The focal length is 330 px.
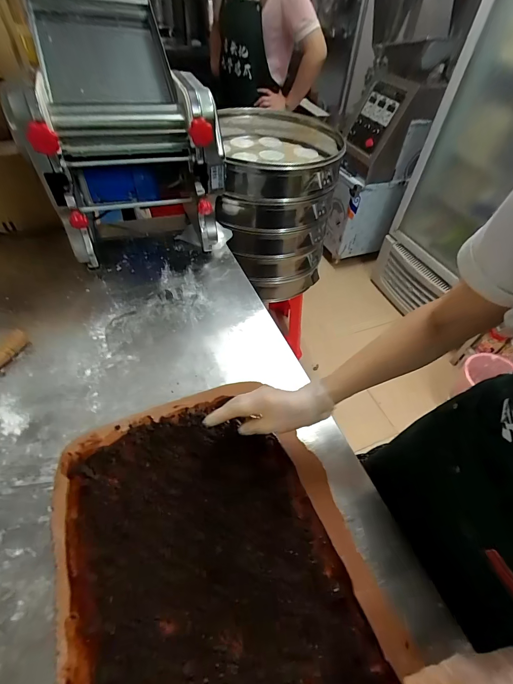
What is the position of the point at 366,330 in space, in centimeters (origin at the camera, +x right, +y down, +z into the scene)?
(62.3, -6.3, 180.2)

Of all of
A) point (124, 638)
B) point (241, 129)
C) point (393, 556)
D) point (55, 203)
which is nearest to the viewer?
point (124, 638)

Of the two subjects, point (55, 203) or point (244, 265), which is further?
point (244, 265)

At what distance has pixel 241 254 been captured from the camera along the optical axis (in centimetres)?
108.9

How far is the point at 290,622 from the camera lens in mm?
395

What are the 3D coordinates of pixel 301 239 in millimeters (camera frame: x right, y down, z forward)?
(154, -339, 1077)

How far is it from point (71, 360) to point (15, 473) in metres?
0.22

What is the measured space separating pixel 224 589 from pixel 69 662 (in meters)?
0.18

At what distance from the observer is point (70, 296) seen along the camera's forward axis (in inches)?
30.08

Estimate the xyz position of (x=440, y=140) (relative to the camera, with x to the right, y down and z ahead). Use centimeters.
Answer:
(89.2, -97.3, 154.6)

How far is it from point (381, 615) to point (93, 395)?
1.826ft

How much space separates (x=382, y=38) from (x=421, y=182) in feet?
2.70

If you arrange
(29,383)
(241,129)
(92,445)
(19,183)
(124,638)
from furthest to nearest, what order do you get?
(241,129), (19,183), (29,383), (92,445), (124,638)

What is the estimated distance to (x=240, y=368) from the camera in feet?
2.15

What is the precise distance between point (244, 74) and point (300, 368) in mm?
1269

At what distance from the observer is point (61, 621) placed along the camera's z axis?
390mm

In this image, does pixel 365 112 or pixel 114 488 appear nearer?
pixel 114 488

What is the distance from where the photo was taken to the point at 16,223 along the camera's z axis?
0.88m

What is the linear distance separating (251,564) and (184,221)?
950 mm

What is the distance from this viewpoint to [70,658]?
1.208 feet

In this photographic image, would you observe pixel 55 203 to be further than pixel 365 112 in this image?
No

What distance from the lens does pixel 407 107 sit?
1.55 m

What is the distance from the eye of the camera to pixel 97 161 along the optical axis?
0.66 metres
